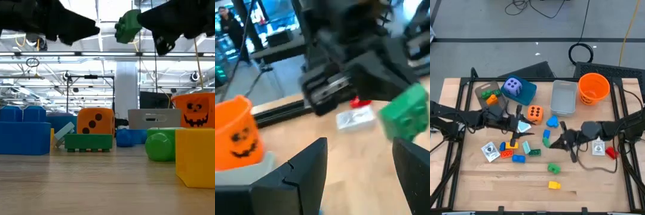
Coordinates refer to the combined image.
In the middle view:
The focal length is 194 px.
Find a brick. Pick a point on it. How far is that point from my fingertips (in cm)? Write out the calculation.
Where the fingertips would meet: pixel (358, 143), depth ≈ 11.0 cm
Brick: pixel (405, 113), depth ≈ 15.1 cm
Ahead = object depth − fingertip depth = 15.1 − 11.0 = 4.1 cm
Right of the fingertips ≈ 4.0 cm
Down from the fingertips ≈ -1.6 cm
Total distance = √(ahead² + right² + down²) = √(4.1² + 4.0² + (-1.6)²) = 5.9 cm
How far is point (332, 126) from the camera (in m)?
0.51
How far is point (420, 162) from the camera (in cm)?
7.6
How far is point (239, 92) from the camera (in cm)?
340.1
